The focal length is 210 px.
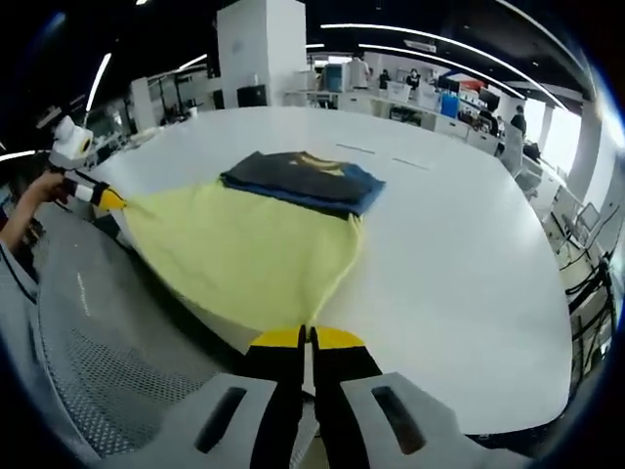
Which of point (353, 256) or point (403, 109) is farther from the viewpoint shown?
point (403, 109)

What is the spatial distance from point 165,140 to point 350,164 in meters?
1.043

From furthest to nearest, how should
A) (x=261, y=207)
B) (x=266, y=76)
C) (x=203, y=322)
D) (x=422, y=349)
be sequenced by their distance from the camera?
(x=266, y=76) > (x=261, y=207) > (x=203, y=322) > (x=422, y=349)

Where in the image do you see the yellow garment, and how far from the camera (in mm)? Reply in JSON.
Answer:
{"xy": [244, 254], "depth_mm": 265}

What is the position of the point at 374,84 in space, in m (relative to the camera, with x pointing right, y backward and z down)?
(1.915, -4.626, -4.406)

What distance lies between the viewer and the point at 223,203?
35.3 centimetres

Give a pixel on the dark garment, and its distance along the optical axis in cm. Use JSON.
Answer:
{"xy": [303, 181], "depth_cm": 39.2}

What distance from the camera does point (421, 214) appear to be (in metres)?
0.342

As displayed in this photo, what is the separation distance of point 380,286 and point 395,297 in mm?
24

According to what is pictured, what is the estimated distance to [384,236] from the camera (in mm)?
301

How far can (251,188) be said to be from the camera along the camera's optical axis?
15.21 inches

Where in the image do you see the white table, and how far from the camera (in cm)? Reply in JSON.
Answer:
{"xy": [469, 254], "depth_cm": 26.6}

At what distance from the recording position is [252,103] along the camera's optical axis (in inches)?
92.13

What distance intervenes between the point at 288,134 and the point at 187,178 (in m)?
0.389

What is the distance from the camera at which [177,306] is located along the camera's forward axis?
22.1 centimetres

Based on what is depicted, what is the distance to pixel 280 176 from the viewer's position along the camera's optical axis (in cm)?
40.7

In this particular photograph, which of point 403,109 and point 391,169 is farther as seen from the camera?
point 403,109

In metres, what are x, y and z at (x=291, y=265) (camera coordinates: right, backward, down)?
(-0.021, -0.254, 0.036)

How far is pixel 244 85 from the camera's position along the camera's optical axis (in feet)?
7.879

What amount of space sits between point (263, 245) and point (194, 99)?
7039 millimetres
